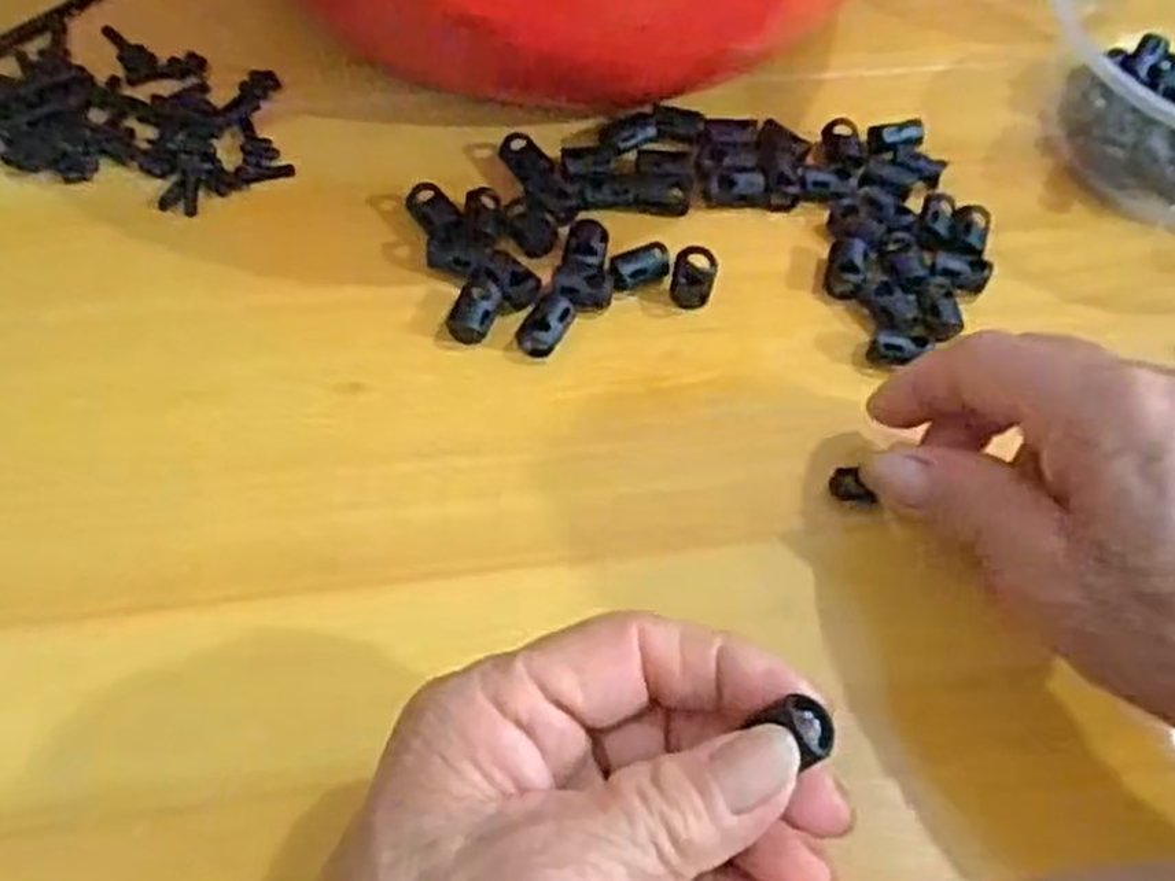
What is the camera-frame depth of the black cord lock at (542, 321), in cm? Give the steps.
Edge pixels: (567, 297), (524, 354)
Physical span across the line of sight ≈ 2.3 cm
Apparent span = √((567 − 524)² + (354 − 297)²) = 71 px
Focal length ≈ 1060 px
Depth = focal length × physical span ÷ apparent span = 1060 × 2.3 ÷ 71 = 34.3 cm
